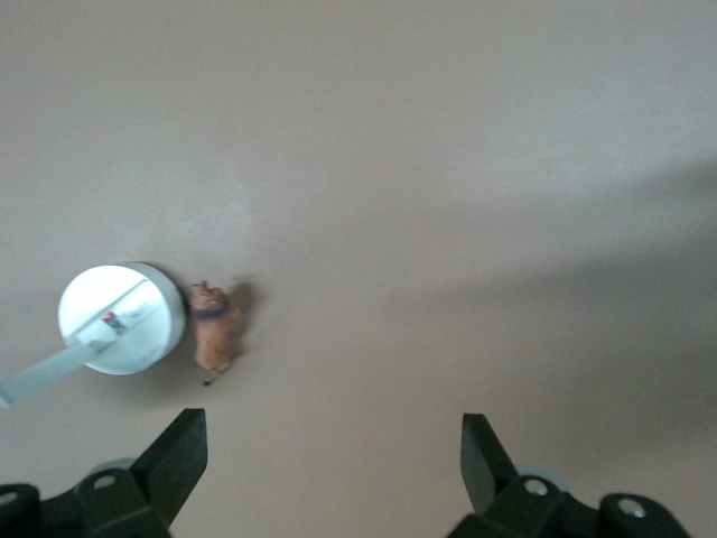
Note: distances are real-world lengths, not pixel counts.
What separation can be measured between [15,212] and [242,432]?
13.71 inches

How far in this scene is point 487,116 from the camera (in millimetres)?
451

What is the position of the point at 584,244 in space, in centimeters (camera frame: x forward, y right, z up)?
(46.7, 24.0, 3.1)

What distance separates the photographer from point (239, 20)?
0.442 m

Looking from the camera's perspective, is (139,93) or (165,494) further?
(139,93)

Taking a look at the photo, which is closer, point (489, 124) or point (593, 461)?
point (489, 124)

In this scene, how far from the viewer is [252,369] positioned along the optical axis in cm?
49.0

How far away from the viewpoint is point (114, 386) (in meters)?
0.495

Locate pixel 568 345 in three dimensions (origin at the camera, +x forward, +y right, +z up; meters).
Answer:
(0.481, 0.230, -0.080)

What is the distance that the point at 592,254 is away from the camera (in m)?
0.468

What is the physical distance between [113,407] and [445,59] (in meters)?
0.531

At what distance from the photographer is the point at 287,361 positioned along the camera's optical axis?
488mm

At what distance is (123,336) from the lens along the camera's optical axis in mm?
459

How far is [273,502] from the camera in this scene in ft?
1.672

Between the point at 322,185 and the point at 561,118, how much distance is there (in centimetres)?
26.0

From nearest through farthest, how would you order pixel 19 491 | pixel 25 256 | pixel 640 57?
pixel 19 491 < pixel 640 57 < pixel 25 256

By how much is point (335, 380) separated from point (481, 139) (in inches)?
12.03
